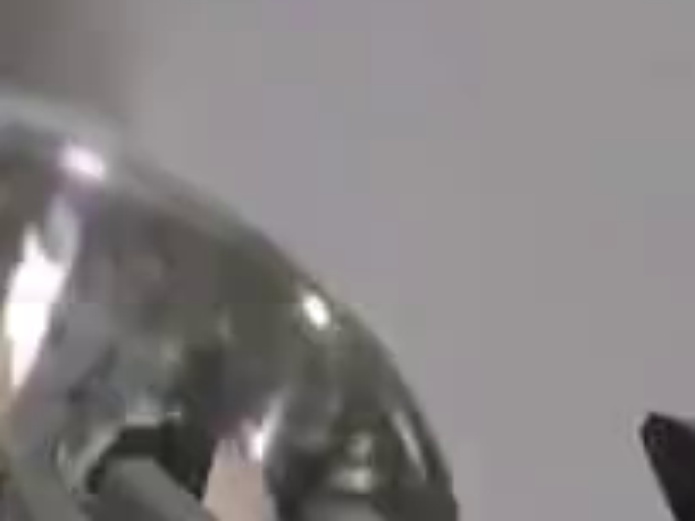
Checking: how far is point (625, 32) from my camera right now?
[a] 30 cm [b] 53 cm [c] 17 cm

[b] 53 cm

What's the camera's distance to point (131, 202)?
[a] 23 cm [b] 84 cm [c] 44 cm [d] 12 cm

[c] 44 cm

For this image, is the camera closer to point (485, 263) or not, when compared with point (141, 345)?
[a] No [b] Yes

[a] No

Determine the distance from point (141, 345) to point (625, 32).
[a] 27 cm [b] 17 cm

[a] 27 cm

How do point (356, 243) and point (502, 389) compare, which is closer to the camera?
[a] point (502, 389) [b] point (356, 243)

[a] point (502, 389)

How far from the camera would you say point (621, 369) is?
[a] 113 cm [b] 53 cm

[b] 53 cm

